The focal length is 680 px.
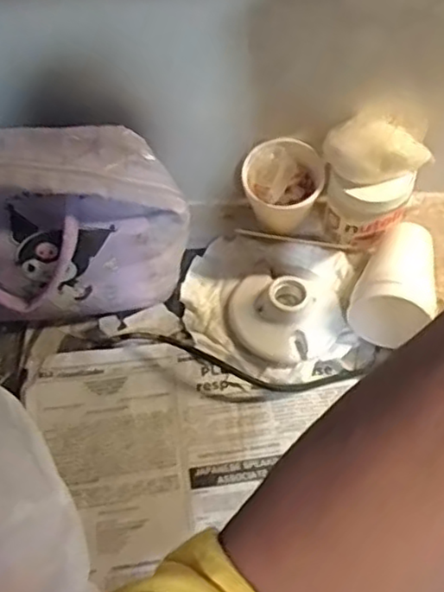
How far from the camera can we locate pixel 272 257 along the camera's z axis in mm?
694

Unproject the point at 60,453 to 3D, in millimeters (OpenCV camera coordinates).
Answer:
(-144, 140, 613)

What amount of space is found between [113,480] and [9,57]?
2.182 ft

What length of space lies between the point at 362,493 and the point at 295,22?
843mm

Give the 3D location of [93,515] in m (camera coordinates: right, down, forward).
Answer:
(-0.111, 0.190, 0.596)

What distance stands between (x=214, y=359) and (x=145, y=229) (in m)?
0.139

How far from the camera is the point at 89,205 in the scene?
61.0cm

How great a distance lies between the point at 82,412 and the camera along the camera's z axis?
62.9 cm

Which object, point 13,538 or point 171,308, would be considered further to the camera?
point 171,308

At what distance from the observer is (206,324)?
66.2 centimetres

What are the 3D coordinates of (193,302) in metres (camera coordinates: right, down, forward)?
(-0.028, 0.006, 0.674)

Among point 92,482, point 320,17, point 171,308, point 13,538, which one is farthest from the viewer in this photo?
point 320,17

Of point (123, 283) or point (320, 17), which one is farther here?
point (320, 17)

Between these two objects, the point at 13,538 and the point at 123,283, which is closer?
the point at 13,538

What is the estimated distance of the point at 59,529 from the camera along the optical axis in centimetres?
52.3

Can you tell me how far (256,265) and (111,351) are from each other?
16.9cm

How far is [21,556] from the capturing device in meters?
0.507

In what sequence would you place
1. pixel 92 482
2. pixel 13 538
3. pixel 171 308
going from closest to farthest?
pixel 13 538 → pixel 92 482 → pixel 171 308

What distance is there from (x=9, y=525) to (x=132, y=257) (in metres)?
0.257

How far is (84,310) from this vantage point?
0.657m

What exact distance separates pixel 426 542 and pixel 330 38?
0.882 meters

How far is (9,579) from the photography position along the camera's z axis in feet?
1.667

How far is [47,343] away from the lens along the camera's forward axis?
2.170 ft
